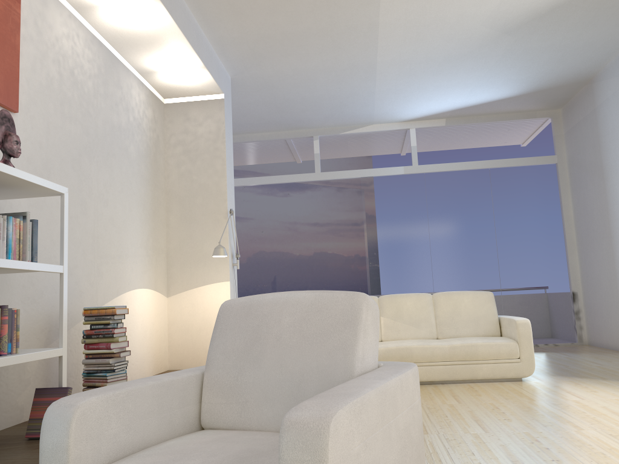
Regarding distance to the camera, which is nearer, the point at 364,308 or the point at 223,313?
the point at 364,308

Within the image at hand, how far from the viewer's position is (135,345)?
198 inches

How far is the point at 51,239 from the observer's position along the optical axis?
3765 millimetres

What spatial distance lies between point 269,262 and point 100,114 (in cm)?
913

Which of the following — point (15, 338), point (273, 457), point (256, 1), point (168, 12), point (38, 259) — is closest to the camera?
point (273, 457)

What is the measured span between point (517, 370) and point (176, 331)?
3494mm

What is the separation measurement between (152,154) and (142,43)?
1.24m

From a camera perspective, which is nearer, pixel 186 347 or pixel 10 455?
pixel 10 455

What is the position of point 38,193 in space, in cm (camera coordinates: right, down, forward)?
(-156, -22, 308)

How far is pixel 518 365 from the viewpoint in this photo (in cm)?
492

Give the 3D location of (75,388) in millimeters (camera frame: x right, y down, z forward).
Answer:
(-1728, 1156, 3965)

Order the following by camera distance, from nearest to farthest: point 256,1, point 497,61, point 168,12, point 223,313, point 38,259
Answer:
point 223,313, point 38,259, point 168,12, point 256,1, point 497,61

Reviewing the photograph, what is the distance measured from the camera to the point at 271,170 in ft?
47.4

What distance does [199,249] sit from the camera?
19.5ft

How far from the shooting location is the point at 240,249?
1313 cm

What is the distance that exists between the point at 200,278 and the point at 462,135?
5.40m

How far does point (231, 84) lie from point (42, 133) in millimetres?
3333

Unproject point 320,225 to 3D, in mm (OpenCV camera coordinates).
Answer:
(288, -189, 14590)

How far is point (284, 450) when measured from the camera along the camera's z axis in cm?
120

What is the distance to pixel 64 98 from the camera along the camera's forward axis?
4.05 m

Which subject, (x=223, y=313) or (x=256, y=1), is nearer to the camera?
(x=223, y=313)

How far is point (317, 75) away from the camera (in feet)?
21.6

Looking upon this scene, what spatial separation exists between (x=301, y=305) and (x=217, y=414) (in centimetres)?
49
